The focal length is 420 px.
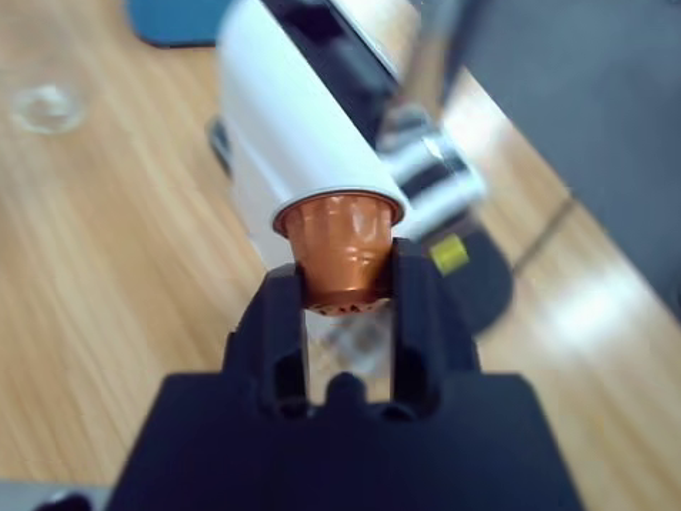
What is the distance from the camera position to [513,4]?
1.965 meters

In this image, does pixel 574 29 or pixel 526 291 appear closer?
pixel 526 291

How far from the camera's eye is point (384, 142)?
0.822 feet

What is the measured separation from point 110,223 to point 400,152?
31.1 cm

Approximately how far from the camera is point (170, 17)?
0.543 meters

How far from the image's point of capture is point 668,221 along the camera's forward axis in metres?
1.639

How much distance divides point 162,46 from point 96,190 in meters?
0.210

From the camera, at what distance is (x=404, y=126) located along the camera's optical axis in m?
0.255

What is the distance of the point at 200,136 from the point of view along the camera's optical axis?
1.588 ft

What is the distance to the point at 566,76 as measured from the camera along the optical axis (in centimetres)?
184.9

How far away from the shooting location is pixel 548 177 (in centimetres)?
58.2

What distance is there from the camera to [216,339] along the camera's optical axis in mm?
394

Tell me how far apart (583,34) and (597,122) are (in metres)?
0.525

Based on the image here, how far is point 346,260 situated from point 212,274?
339mm

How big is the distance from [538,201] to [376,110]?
38.0 cm

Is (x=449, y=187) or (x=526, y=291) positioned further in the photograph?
(x=526, y=291)

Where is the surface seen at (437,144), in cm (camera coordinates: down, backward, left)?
(-6.6, -25.6, -5.8)

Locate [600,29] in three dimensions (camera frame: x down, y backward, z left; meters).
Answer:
(-1.078, -2.052, -1.238)

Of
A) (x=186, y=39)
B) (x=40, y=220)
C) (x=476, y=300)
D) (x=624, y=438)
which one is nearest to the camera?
(x=476, y=300)

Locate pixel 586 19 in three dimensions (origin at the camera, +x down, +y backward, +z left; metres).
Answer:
(-1.125, -2.054, -1.169)

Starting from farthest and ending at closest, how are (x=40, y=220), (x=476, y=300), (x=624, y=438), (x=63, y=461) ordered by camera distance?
(x=624, y=438) > (x=40, y=220) > (x=63, y=461) > (x=476, y=300)

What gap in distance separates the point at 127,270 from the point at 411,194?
29.4 cm

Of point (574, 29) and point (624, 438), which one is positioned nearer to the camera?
point (624, 438)
